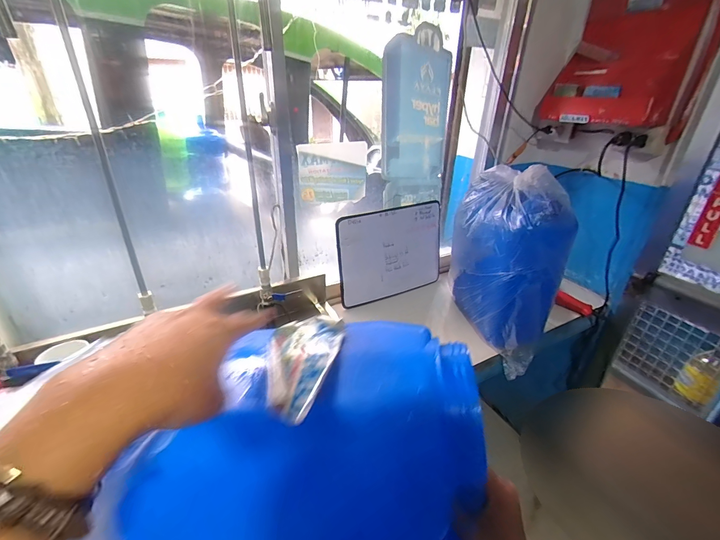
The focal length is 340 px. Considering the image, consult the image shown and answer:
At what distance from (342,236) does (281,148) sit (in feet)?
0.964

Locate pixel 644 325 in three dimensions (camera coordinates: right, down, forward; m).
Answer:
(1.502, 0.292, 1.820)

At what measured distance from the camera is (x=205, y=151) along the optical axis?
7.751 ft

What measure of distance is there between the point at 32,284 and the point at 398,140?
94.9 cm

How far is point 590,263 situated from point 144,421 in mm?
1345

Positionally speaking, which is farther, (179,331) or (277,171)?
(277,171)

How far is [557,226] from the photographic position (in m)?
0.756

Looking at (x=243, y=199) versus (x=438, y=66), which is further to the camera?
(x=243, y=199)

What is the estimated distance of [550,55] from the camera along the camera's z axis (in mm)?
1042

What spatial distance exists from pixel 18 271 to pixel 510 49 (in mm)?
1331

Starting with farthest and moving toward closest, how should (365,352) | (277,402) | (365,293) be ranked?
(365,293) → (365,352) → (277,402)

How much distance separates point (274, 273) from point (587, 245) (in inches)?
40.46

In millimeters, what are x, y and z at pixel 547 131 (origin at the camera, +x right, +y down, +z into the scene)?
(622, -460, 1145)

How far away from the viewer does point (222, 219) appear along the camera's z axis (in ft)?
2.886

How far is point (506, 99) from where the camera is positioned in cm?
101.5

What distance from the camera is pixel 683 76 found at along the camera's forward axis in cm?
89.1

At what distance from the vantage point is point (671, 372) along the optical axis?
1.797 m

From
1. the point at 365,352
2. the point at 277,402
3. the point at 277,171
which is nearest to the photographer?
the point at 277,402

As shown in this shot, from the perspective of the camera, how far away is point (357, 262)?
1.052 m

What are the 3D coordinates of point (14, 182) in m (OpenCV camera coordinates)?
(-0.663, -0.168, 0.661)

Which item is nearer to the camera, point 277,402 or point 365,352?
point 277,402

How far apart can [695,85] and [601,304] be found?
634 mm

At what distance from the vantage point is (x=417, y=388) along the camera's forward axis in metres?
0.255
